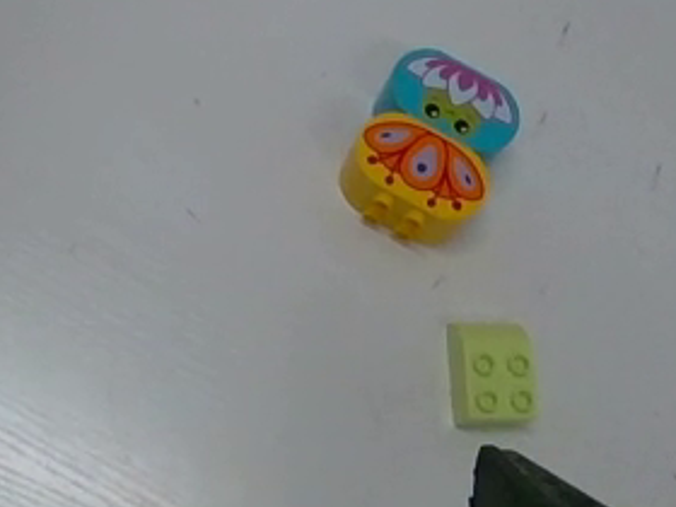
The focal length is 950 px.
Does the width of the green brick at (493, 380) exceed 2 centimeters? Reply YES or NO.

YES

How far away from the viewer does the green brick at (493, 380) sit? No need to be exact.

0.41 meters

